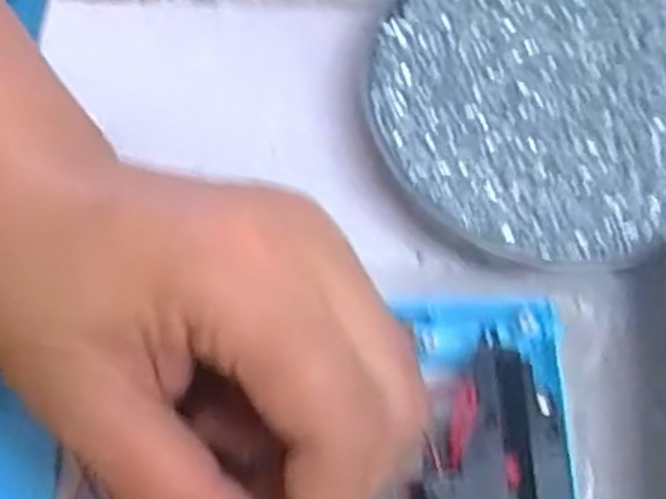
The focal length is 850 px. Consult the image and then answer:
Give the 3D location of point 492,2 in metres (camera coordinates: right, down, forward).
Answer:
(0.060, -0.093, 0.318)

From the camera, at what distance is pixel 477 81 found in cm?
30.8

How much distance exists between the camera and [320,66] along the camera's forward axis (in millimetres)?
324

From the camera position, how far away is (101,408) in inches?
7.06

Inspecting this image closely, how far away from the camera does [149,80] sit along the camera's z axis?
338 millimetres

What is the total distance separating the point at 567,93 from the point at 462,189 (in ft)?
0.189

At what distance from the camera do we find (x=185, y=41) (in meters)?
0.333

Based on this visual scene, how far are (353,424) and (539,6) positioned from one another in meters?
0.210

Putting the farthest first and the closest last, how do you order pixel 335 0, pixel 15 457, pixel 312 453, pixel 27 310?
pixel 335 0, pixel 15 457, pixel 27 310, pixel 312 453

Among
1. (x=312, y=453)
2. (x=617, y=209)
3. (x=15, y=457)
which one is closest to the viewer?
(x=312, y=453)

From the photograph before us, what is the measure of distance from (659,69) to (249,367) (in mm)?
213

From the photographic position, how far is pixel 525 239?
0.287 m

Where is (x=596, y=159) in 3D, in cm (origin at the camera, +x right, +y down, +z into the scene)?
(9.3, -3.2, 29.9)

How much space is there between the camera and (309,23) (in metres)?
0.326

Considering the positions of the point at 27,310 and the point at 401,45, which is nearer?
the point at 27,310

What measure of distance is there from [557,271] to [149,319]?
0.141 m

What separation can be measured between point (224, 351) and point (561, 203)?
0.529 ft

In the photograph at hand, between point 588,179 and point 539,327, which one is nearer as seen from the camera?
point 539,327

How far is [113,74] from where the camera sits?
0.341 meters

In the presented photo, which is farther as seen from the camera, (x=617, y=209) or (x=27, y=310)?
(x=617, y=209)

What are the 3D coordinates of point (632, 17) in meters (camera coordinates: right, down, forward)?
(0.111, -0.086, 0.314)

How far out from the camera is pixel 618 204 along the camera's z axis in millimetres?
288
